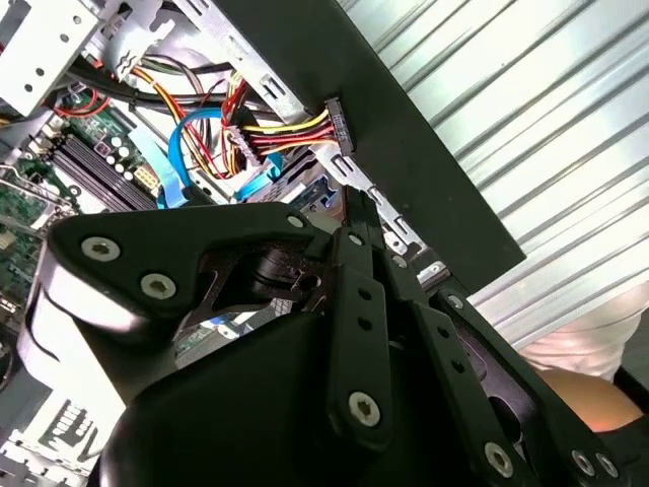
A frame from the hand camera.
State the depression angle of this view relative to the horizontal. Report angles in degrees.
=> ~61 degrees
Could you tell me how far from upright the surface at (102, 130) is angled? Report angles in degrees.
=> ~86 degrees
